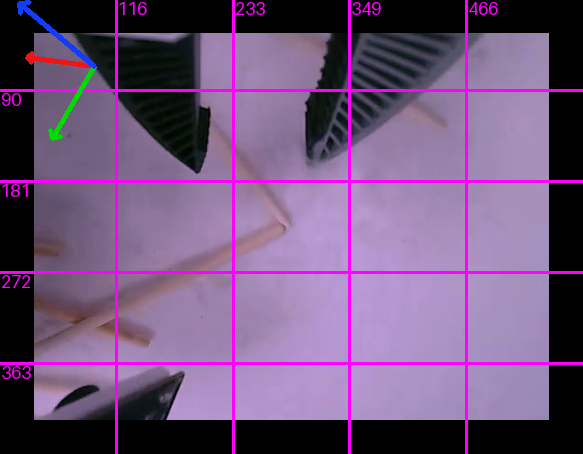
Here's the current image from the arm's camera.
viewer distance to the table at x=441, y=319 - 243 millimeters
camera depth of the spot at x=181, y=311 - 199 millimeters
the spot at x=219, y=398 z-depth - 223 millimeters
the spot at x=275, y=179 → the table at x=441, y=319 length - 131 millimeters
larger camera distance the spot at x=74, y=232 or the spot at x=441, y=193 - the spot at x=441, y=193
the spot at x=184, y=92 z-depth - 94 millimeters
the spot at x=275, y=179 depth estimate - 188 millimeters
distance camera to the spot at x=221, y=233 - 191 millimeters
